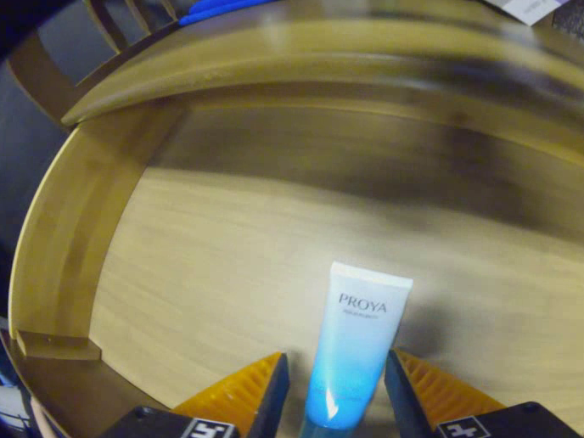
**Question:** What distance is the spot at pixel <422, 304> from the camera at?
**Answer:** Maybe 0.141 metres.

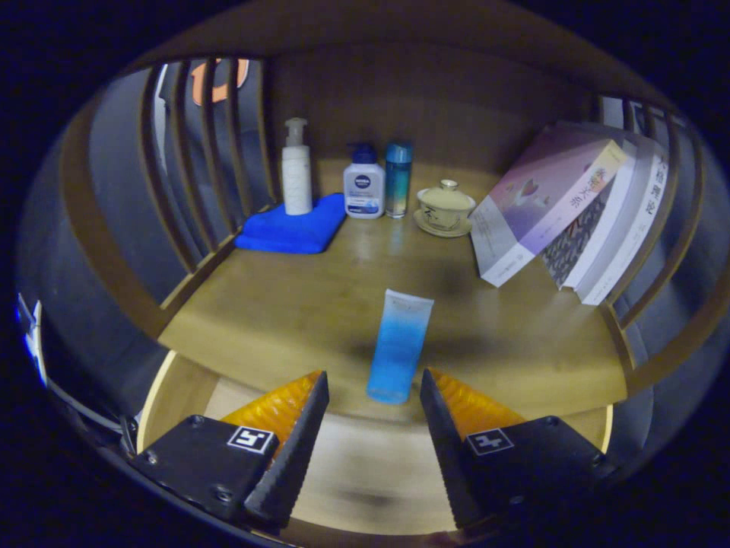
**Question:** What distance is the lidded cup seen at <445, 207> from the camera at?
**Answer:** Maybe 0.291 metres.

